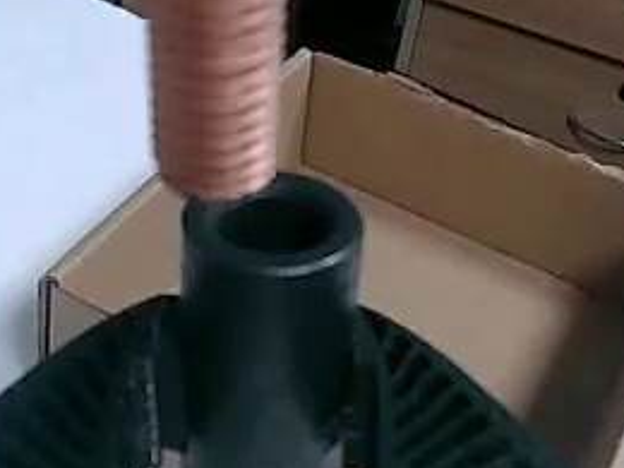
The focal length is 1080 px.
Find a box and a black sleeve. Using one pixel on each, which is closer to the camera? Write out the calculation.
Box: pixel (517, 248), depth ~ 39.6 cm
Black sleeve: pixel (272, 354), depth ~ 11.8 cm
Compare the depths: 11.8 < 39.6
Answer: black sleeve
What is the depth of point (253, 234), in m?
0.127
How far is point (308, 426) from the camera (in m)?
0.125
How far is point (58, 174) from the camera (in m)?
0.402
